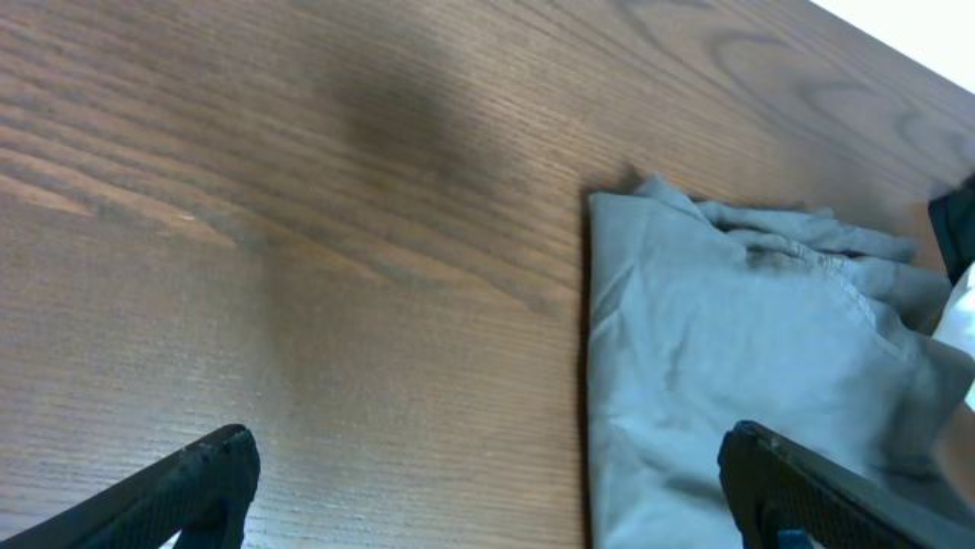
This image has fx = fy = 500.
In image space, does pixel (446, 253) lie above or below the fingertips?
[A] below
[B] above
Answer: B
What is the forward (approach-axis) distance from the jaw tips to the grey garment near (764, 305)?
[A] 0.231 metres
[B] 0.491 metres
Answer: A
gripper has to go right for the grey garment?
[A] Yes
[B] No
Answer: A
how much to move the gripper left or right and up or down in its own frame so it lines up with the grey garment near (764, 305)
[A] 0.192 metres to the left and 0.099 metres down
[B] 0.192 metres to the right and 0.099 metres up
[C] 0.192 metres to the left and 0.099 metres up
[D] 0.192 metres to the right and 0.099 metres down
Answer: D
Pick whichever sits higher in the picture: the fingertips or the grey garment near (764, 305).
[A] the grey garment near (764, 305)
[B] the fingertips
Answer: A
